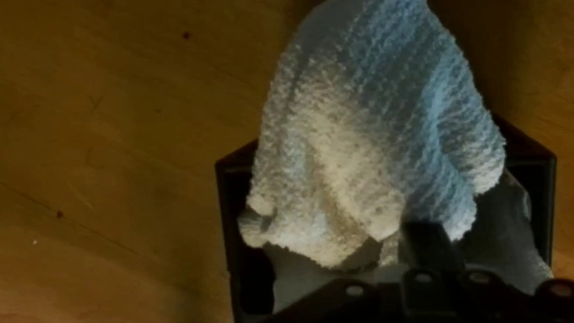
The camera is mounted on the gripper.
between pixel (336, 157) and pixel (40, 142) which is further from camera
Answer: pixel (40, 142)
between pixel (569, 282) and pixel (70, 59) which is further from camera
Answer: pixel (70, 59)
between pixel (461, 96) and pixel (178, 165) which is further from camera
Answer: pixel (178, 165)
